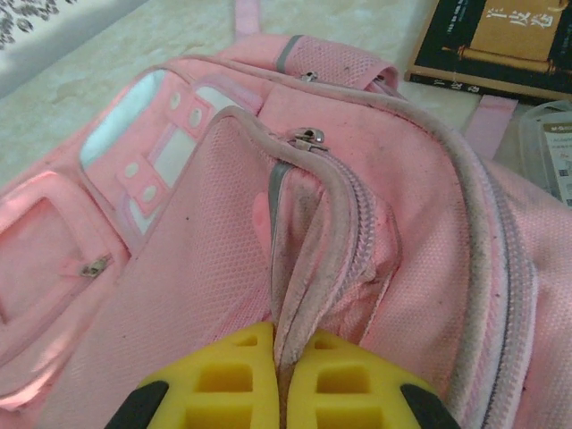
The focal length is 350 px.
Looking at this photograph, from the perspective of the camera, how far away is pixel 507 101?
0.927 ft

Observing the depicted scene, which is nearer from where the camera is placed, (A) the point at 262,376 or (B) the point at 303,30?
(A) the point at 262,376

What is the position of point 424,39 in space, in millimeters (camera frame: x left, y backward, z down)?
(-127, -304, -155)

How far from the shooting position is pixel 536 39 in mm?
282

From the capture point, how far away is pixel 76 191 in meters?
0.27

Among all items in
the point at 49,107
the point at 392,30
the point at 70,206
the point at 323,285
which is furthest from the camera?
the point at 49,107

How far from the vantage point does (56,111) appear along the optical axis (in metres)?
0.39

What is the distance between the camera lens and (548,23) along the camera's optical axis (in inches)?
11.23

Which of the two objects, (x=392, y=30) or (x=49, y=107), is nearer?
(x=392, y=30)

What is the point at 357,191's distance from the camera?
90 mm

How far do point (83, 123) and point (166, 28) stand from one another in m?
0.15

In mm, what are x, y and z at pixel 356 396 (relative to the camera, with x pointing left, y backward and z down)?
(-13, -60, 31)

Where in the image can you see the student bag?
(197, 295)

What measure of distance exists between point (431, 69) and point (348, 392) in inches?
11.69

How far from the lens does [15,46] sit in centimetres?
39.7

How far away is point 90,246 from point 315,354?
0.23 meters

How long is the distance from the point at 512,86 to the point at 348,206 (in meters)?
0.27

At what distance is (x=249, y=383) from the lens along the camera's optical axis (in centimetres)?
7.4
